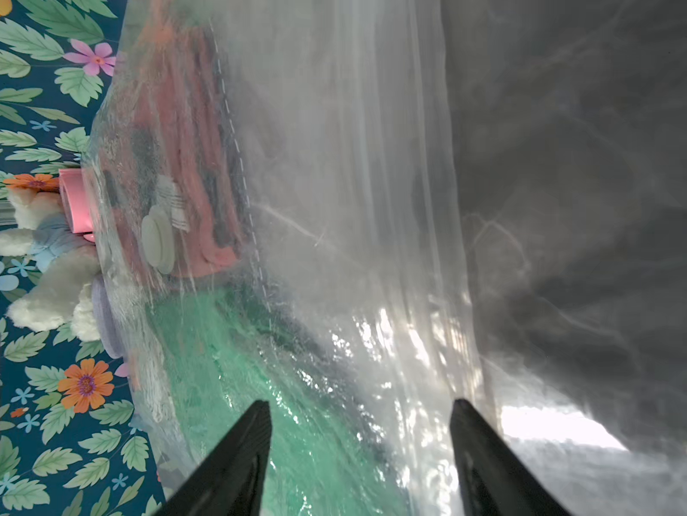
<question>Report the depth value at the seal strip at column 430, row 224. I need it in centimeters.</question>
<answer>11.8</answer>
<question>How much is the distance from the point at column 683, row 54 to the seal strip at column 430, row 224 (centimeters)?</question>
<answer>7.6</answer>
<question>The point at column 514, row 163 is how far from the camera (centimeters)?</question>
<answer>9.4</answer>
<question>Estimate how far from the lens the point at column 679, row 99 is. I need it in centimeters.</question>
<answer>6.8</answer>
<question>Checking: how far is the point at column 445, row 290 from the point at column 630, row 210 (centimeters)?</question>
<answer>6.0</answer>
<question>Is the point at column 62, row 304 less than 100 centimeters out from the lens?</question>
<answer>Yes</answer>
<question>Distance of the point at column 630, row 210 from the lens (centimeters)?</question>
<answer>7.7</answer>
